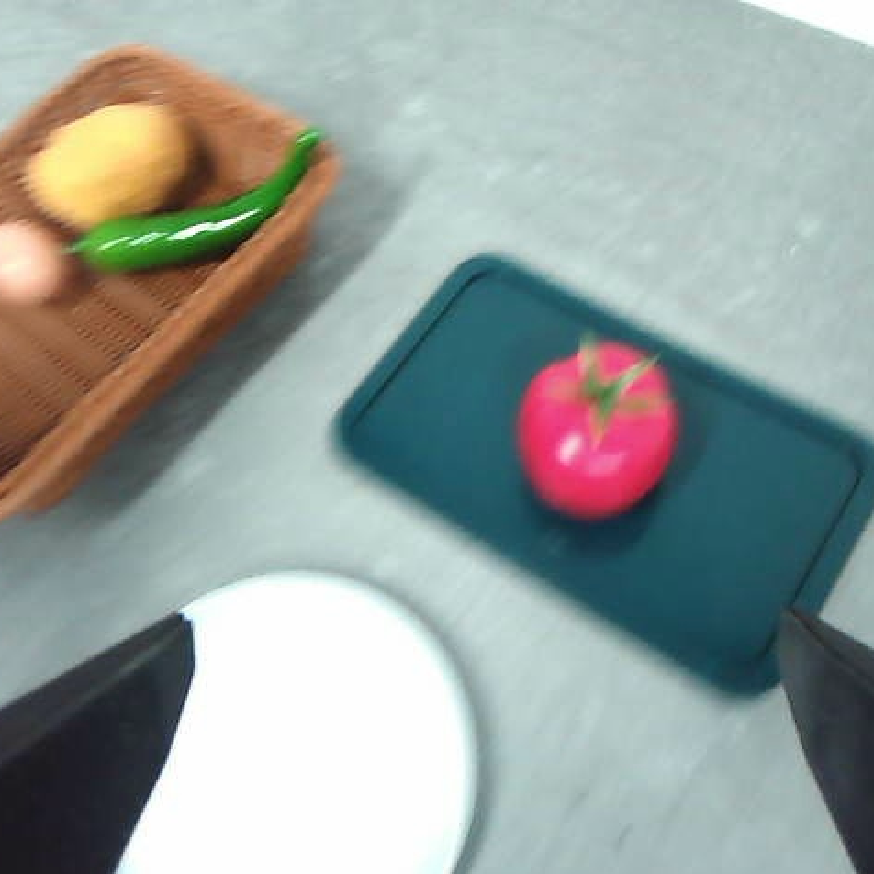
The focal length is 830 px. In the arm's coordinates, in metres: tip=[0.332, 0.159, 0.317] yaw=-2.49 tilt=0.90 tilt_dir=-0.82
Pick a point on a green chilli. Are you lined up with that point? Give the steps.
Green chilli: at (193, 224)
Where the gripper would land, going straight down: (554, 830)
Error right in the image: about -0.197 m
Error up in the image: about 0.312 m
Image right, in the arm's axes = (cos(yaw), sin(yaw)) = (cos(-2.49), sin(-2.49)) = (-0.795, -0.606)
Image up, in the arm's axes = (-sin(yaw), cos(yaw)) = (0.606, -0.795)
Move = error right * image right + error up * image up = -0.197 * (-0.795, -0.606) + 0.312 * (0.606, -0.795) = (0.346, -0.129) m
New position = tip + move = (0.332, 0.159) + (0.346, -0.129) = (0.678, 0.030) m
Distance to move = sqrt(0.346^2 + (-0.129)^2) = 0.369 m
Lined up (within 0.02 m)? 0.369 >= 0.02, so no
